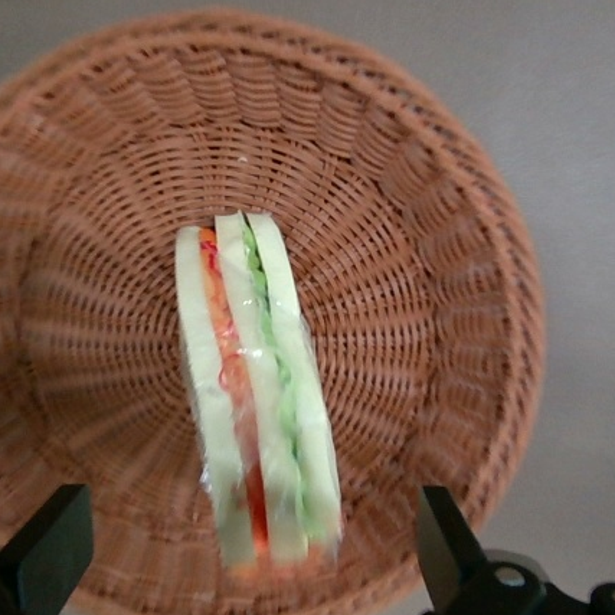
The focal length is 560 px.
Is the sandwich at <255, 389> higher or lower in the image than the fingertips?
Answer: higher
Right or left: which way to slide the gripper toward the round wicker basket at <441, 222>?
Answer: right
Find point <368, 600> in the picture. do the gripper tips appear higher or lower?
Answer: higher
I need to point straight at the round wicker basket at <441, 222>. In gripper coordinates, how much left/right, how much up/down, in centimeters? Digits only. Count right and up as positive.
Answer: 7.8, 7.9
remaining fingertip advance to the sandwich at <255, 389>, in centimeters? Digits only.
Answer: 5.4
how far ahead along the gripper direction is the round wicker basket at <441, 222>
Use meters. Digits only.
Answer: 0.108
